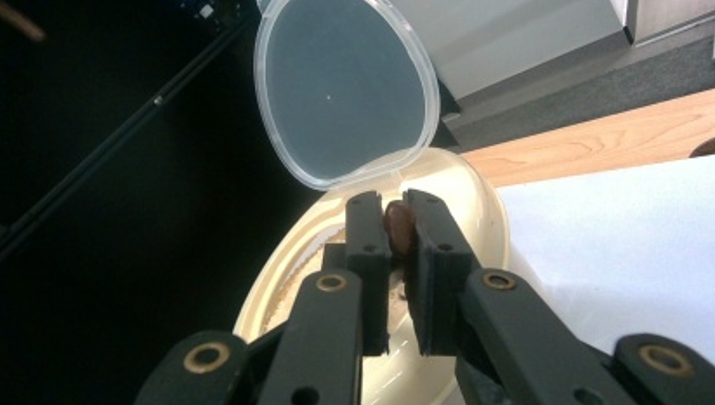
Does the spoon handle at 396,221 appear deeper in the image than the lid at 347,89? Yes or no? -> No.
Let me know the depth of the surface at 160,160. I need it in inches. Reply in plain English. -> Approximately 46 inches.
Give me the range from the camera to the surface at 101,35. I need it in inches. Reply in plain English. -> About 43 inches from the camera.
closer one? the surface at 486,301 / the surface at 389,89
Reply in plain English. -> Closer: the surface at 486,301
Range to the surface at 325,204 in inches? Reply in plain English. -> I'd estimate 12 inches.
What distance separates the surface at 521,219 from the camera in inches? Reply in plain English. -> Estimated at 14 inches.
